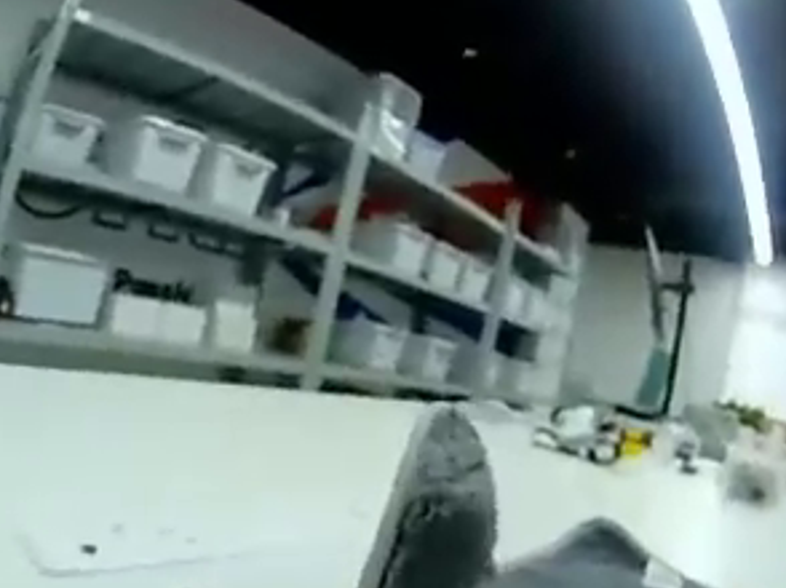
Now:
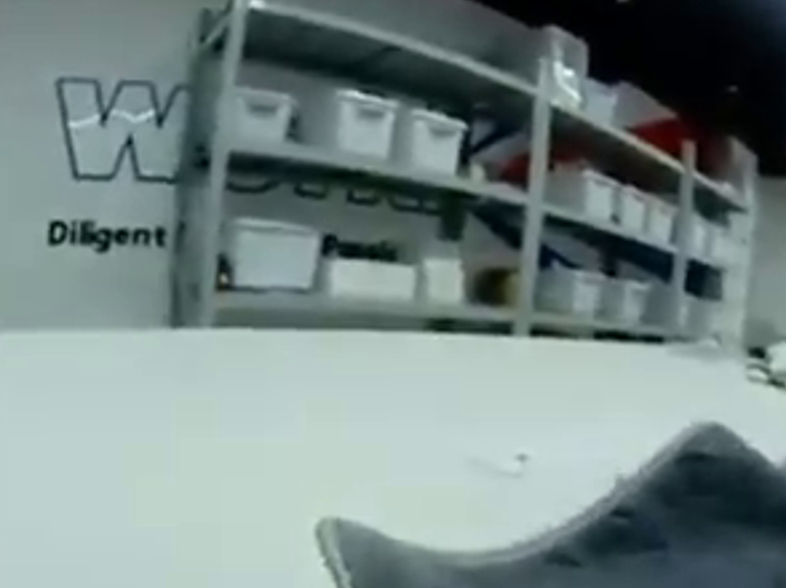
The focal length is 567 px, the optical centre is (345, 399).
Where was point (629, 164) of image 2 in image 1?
[448, 220]
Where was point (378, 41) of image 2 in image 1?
[202, 71]
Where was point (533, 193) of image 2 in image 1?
[338, 242]
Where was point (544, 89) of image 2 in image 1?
[364, 137]
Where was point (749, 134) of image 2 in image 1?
[581, 201]
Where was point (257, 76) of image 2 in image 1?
[69, 94]
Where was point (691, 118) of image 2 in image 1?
[520, 180]
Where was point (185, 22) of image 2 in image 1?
[18, 30]
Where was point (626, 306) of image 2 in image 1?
[430, 363]
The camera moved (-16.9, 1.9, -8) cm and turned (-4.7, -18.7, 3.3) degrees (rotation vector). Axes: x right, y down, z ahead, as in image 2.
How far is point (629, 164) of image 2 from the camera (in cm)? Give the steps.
Same point in image 1: (448, 220)
Lens distortion: too large to triangulate
Estimated depth ~ 321.6 cm
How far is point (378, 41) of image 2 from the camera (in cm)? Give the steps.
Same point in image 1: (202, 71)
Lens distortion: too large to triangulate
Estimated depth ~ 200.4 cm
